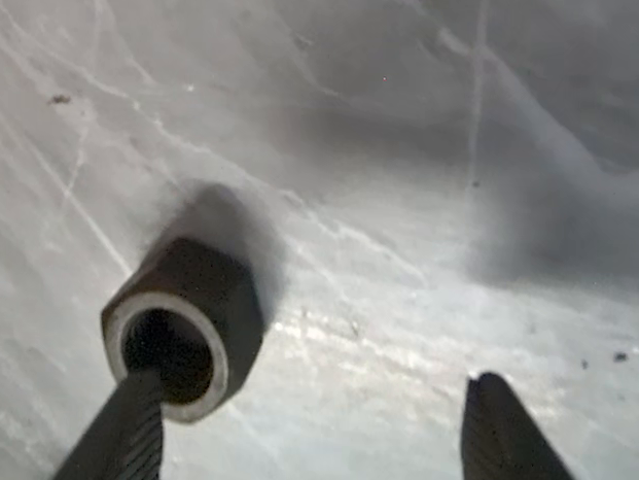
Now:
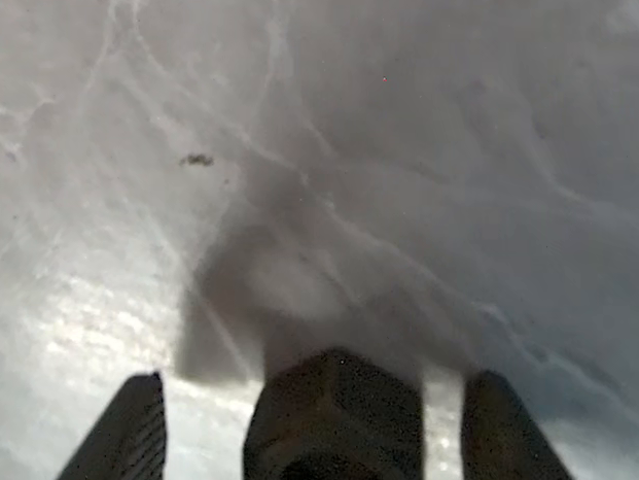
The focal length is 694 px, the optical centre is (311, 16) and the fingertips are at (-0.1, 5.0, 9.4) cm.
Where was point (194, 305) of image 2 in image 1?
[77, 215]
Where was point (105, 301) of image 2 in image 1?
[15, 219]
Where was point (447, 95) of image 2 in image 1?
[225, 24]
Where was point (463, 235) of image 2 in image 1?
[258, 135]
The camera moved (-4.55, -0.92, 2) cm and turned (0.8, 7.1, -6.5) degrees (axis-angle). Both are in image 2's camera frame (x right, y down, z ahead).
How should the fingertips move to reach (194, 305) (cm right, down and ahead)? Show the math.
Same point in image 1: (77, 215)
Lens distortion: small
Corrected for the turn = (77, 215) rotated by (-0.8, -7.1, 6.5) degrees = (-48, 202)
Parallax in x = -48 - 194 = -242 px
Pixels from centre = -48 - 311 = -359 px
Depth = (focal length · move right - pixels from centre · move ahead) / parallax = (694 · (-4.55) - (-359) · 2) / (-242) = (-3157.7 - (-718)) / (-242) = -2439.7 / (-242) = 10.1 cm
Right of the camera ≈ -1.7 cm
Down from the camera ≈ 3.9 cm
From the fingertips = (right, down, depth) - fingertips = (-1.7, 3.9, 10.1) - (-0.1, 5.0, 9.4) = (-1.6, -1.1, 0.7) cm
If I closed now, would that point be between the fingertips? maybe
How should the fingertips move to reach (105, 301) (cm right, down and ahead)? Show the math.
Same point in image 1: (15, 219)
Lens distortion: small
Corrected for the turn = (15, 219) rotated by (-0.8, -7.1, 6.5) degrees = (-118, 201)
Parallax in x = -118 - 105 = -223 px
Pixels from centre = -118 - 311 = -429 px
Depth = (focal length · move right - pixels from centre · move ahead) / parallax = (694 · (-4.55) - (-429) · 2) / (-223) = (-3157.7 - (-858)) / (-223) = -2299.7 / (-223) = 10.3 cm
Right of the camera ≈ -3.1 cm
Down from the camera ≈ 4.0 cm
From the fingertips = (right, down, depth) - fingertips = (-3.1, 4.0, 10.3) - (-0.1, 5.0, 9.4) = (-3.0, -1.0, 0.9) cm
If I closed now, would that point be between the fingertips? maybe
